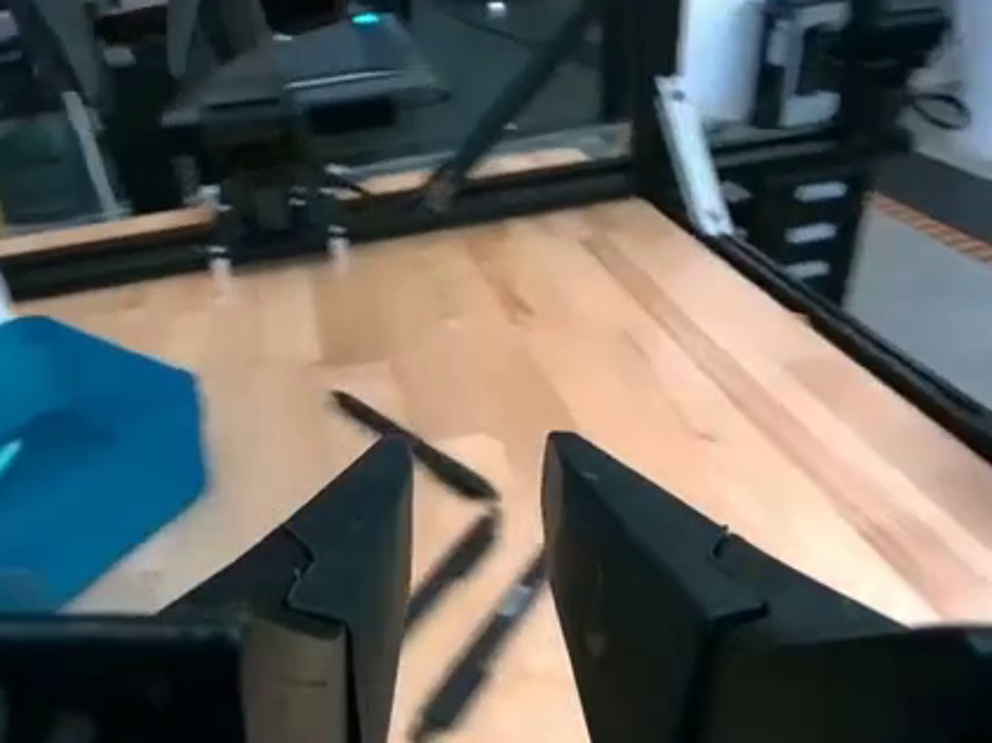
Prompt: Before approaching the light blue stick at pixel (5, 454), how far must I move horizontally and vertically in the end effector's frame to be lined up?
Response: 26.1 cm to the left / 17.3 cm down.

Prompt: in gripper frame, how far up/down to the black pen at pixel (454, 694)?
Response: 18.1 cm down.

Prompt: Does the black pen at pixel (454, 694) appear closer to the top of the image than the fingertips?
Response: No.

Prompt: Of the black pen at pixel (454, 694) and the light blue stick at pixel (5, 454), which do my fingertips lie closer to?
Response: The black pen.

